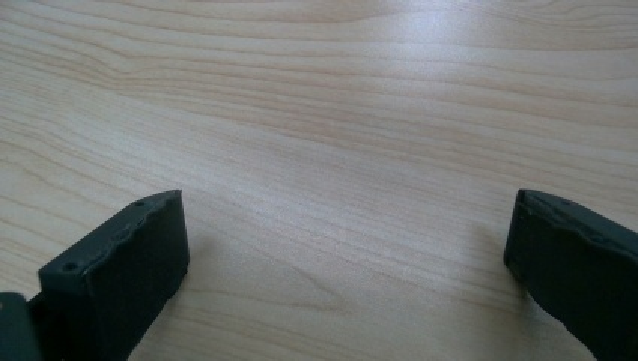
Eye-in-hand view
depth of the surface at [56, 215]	10.4 cm.
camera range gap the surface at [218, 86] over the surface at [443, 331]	3.8 cm.
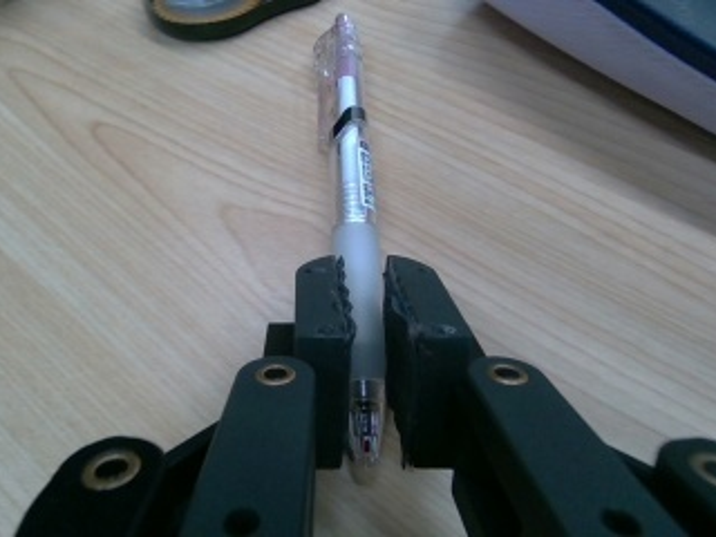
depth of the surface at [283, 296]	11.8 cm.
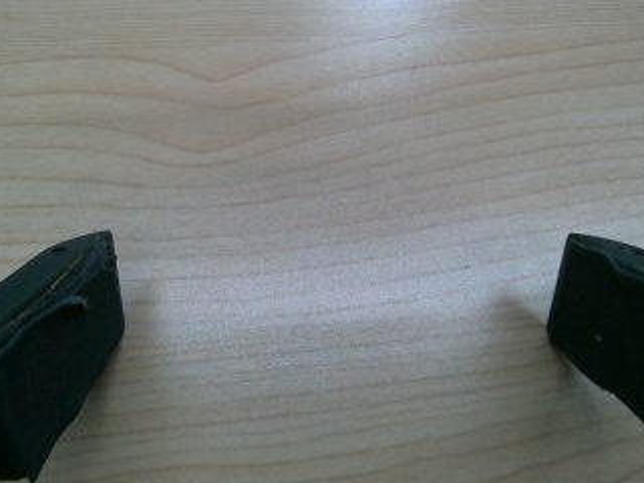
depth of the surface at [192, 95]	12.2 cm.
